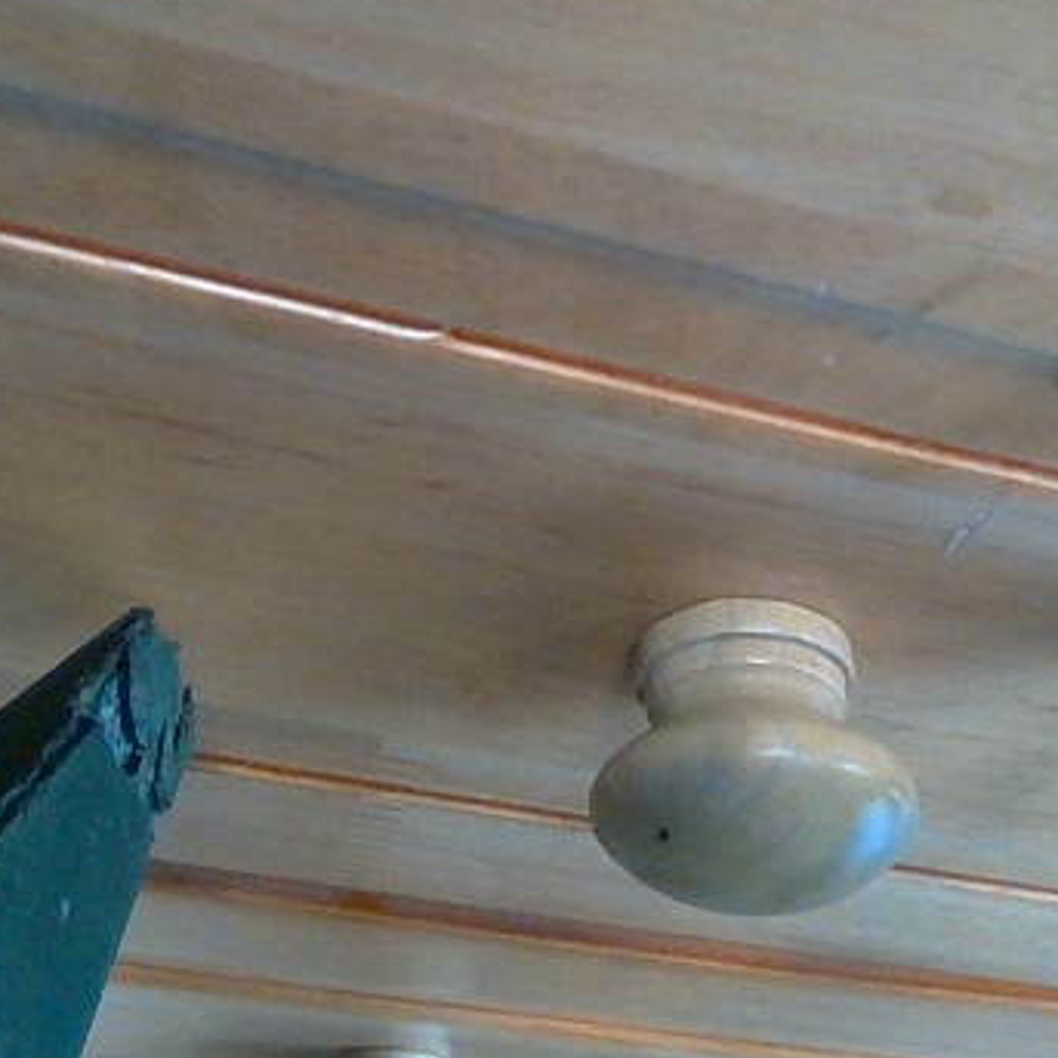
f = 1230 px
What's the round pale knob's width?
Roughly 21 mm

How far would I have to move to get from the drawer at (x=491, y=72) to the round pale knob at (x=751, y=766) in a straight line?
Roughly 53 mm

